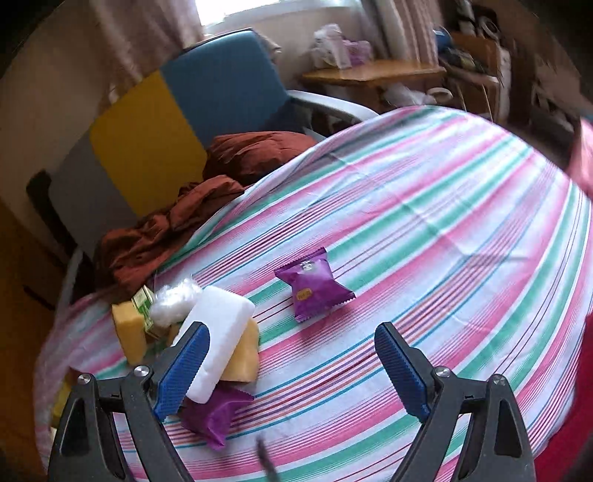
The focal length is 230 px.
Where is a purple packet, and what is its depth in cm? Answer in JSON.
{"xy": [315, 287], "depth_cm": 20.0}
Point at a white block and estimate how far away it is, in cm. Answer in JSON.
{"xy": [219, 329], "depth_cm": 16.8}
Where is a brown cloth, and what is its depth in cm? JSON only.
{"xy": [166, 230], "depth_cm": 32.4}
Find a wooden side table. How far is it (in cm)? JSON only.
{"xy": [374, 72], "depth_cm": 60.4}
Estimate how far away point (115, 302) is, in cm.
32.4
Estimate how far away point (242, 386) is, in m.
0.190
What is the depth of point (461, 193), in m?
0.231
